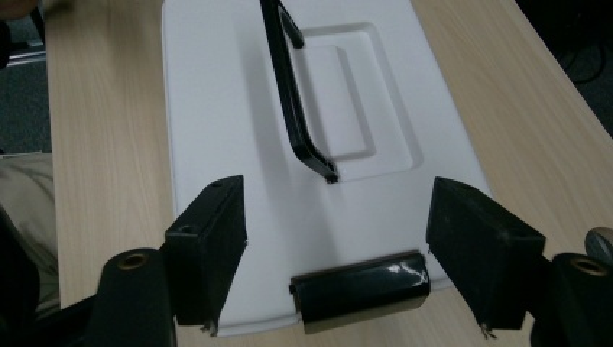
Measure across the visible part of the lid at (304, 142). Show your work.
Physical span ≈ 17.5 cm
Opposite edges: (172, 176), (454, 105)
Span in the image = √((454 - 172)² + (176 - 105)²) = 291 px
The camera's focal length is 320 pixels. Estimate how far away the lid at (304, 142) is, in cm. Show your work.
Depth = focal length × physical span / span in the image = 320 × 17.5 / 291 = 19.2 cm
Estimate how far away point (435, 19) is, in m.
0.420
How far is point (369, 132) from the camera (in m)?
0.192
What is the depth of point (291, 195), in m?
0.172
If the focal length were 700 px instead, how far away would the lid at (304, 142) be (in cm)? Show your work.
Depth = focal length × physical span / span in the image = 700 × 17.5 / 291 = 42.1 cm
